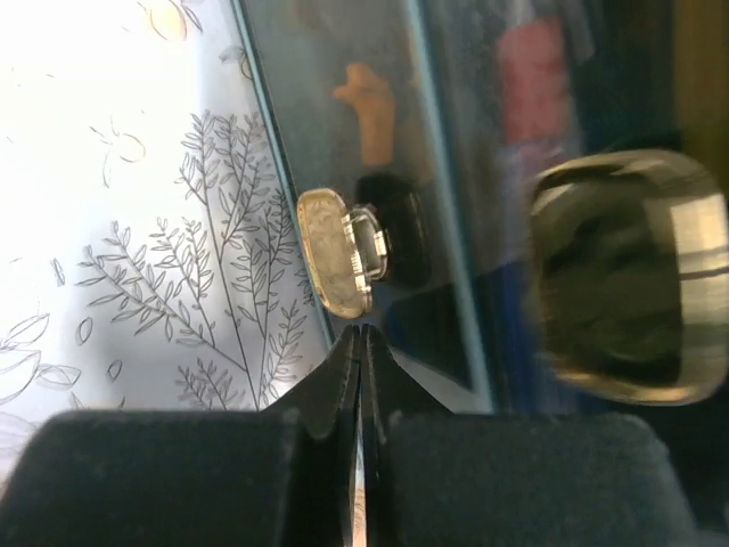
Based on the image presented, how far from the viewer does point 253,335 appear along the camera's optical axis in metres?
0.166

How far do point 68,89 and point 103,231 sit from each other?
0.041 m

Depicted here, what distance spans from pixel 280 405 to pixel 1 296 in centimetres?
9.4

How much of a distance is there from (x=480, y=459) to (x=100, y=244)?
137 mm

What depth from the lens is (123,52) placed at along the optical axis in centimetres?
13.4

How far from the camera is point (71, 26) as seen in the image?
0.126m

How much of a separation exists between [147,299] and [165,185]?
37mm

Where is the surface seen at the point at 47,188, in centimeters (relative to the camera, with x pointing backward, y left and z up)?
(-12.5, 9.0, 2.5)

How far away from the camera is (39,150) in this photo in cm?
12.4

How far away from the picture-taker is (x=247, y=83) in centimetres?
15.8

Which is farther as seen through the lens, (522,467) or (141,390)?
(141,390)

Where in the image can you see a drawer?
(308,137)

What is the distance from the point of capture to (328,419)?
0.074m

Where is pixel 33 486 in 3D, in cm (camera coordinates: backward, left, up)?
(-3.1, 2.3, -1.4)

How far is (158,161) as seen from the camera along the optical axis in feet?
0.467

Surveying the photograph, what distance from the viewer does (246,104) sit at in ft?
0.518

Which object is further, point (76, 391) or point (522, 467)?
point (76, 391)
